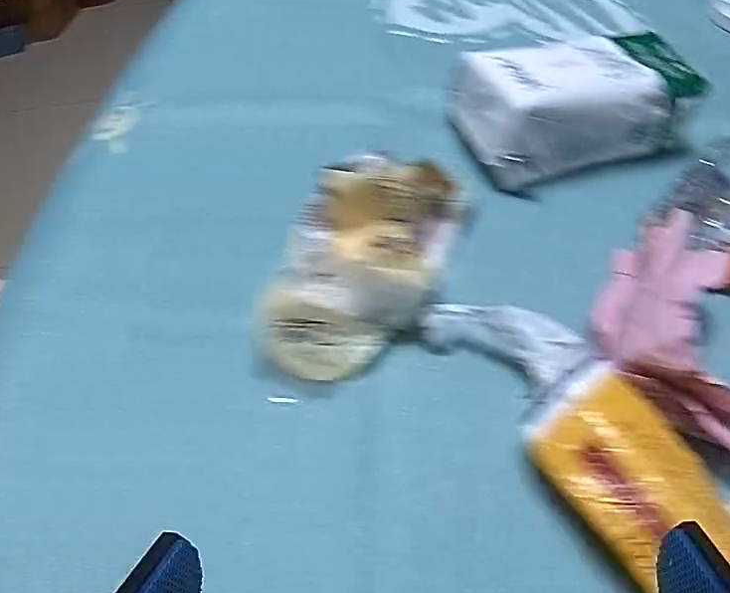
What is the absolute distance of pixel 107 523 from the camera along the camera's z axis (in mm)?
168

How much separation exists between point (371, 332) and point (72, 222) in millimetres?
144

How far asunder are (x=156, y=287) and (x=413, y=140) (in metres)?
0.124

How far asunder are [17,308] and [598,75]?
0.819ft

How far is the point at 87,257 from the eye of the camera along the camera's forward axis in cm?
22.8

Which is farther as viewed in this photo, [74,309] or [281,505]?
[74,309]

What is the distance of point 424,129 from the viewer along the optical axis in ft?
0.868

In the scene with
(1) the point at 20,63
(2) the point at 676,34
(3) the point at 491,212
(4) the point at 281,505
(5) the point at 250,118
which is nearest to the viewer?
(4) the point at 281,505

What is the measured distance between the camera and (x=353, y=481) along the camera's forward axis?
17.6 centimetres

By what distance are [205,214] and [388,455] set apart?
12.2 cm

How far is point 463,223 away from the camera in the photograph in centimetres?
23.3

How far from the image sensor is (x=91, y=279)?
222mm

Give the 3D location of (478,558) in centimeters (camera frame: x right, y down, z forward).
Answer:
(3.2, 7.5, 16.1)

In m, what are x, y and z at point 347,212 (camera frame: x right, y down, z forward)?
(-0.006, -0.028, 0.204)

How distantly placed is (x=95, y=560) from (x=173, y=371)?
0.222 feet

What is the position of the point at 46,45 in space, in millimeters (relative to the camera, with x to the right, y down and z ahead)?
(-1120, -893, 1794)

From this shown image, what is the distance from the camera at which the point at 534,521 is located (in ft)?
0.546

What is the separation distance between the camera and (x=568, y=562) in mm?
159

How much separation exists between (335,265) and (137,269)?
8.5cm

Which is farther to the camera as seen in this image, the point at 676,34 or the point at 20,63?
the point at 20,63

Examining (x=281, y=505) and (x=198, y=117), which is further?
(x=198, y=117)

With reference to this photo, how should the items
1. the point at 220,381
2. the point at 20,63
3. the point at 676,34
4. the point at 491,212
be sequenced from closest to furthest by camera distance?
the point at 220,381, the point at 491,212, the point at 676,34, the point at 20,63

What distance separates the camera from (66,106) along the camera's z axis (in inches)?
61.38
